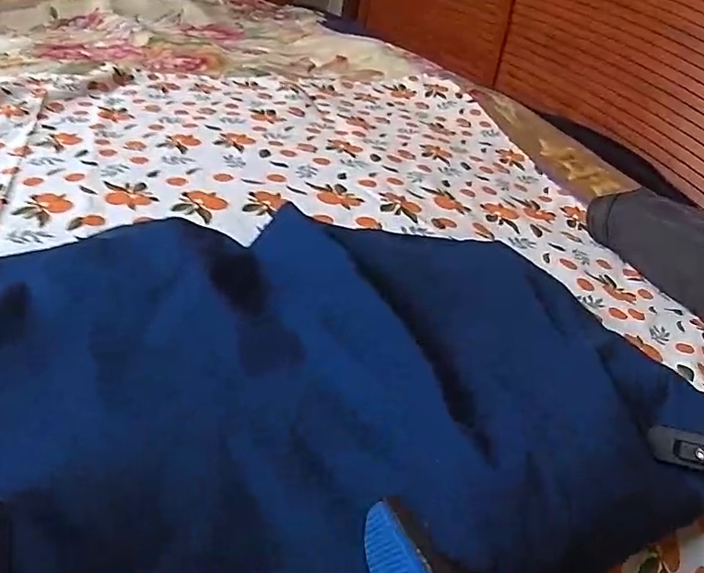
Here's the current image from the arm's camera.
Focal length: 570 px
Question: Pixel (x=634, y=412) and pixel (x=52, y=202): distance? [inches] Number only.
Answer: 18.2

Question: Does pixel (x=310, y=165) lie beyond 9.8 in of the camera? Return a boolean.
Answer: true

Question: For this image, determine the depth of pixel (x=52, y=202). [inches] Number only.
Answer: 17.4

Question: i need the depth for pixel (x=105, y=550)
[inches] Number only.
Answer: 6.0

